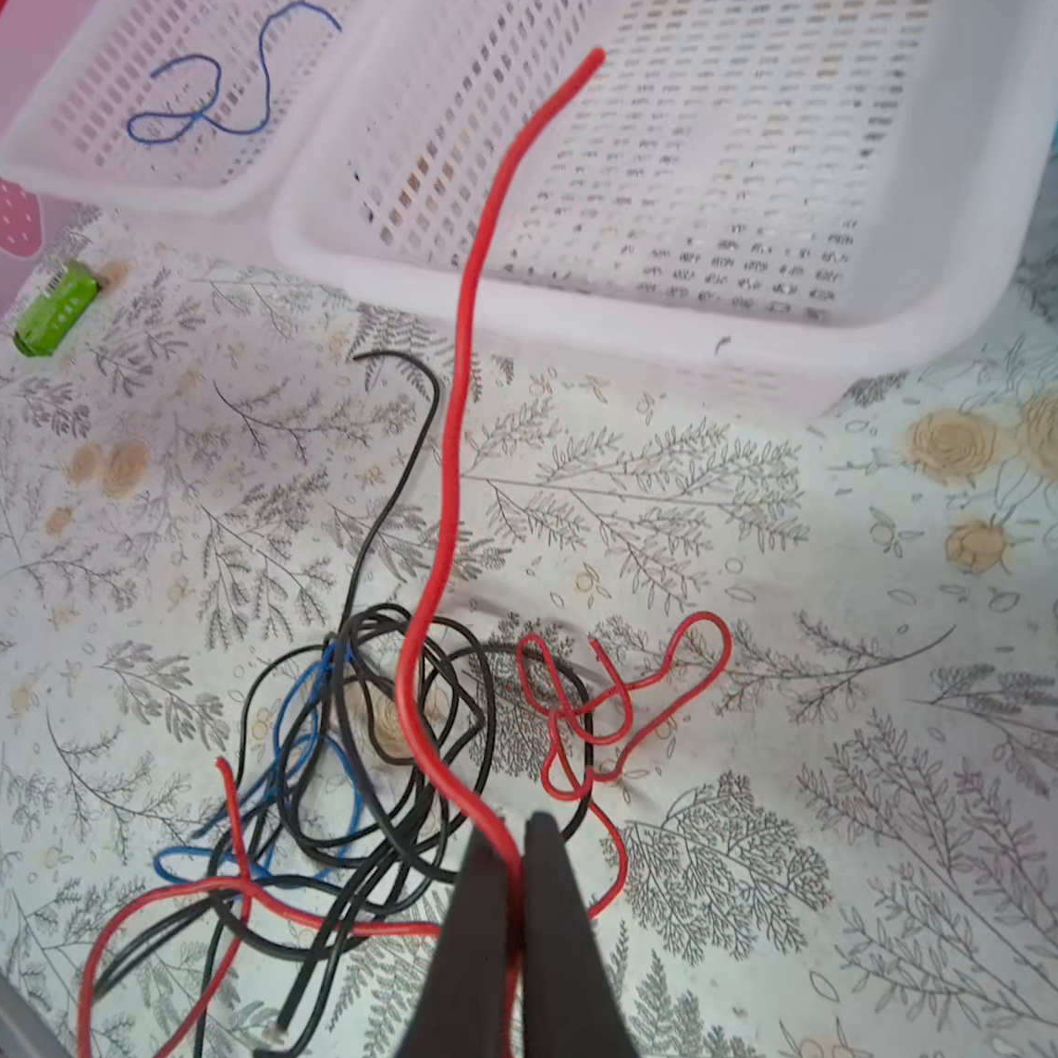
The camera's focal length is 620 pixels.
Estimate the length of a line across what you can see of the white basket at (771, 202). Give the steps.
Real size ≈ 26.1 cm
Opposite edges: (283, 185), (1037, 185)
Size in the image = 1037 − 283 = 754 px
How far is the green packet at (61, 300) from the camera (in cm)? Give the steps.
Real size ≈ 7.7 cm
Opposite edges: (22, 353), (87, 268)
Size in the image = √((87 − 22)² + (353 − 268)²) = 107 px
Depth = focal length × real size ÷ size in the image = 620 × 7.7 ÷ 107 = 44.6 cm
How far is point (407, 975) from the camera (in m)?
0.239
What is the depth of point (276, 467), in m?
0.358
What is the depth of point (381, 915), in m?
0.248
